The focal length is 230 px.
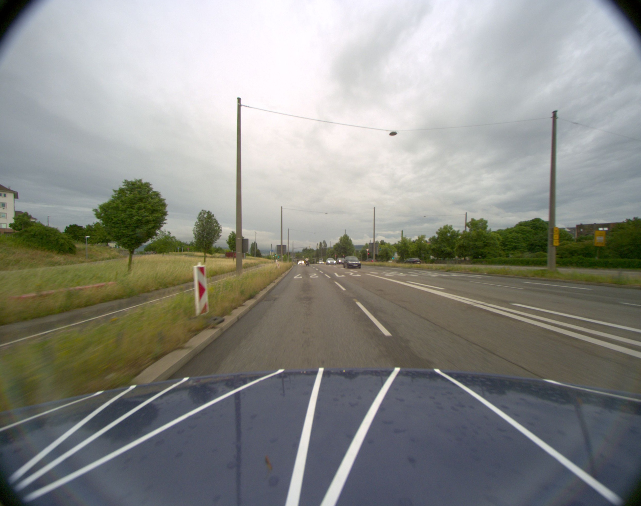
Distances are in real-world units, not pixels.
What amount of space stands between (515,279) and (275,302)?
18398 millimetres

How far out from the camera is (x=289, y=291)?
10.5 m

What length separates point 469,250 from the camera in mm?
46340

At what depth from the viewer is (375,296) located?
888 cm

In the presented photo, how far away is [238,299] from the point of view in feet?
22.5

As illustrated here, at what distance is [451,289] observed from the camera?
419 inches

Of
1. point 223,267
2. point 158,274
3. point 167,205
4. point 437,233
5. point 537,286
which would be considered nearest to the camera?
point 537,286

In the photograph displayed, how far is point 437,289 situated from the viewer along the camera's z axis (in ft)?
34.5

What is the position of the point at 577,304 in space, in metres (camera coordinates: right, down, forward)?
(8.50, 1.63, 7.47)

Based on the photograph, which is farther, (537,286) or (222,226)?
(222,226)

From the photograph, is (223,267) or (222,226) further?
(222,226)

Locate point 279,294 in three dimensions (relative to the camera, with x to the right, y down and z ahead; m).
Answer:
(-1.86, 1.72, 9.82)

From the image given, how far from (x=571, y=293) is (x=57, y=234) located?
57.7m

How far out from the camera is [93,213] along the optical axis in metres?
14.9

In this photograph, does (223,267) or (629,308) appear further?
(223,267)

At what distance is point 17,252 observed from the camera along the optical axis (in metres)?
26.8

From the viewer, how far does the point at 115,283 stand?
35.2 feet

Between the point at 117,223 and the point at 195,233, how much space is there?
14.5 meters

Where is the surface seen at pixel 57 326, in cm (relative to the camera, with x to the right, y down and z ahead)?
(-805, 215, 685)

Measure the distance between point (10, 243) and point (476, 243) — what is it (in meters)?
73.4

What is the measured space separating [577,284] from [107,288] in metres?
25.4

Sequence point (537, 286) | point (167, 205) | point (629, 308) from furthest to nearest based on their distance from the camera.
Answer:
point (167, 205)
point (537, 286)
point (629, 308)

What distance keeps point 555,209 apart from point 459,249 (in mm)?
35335
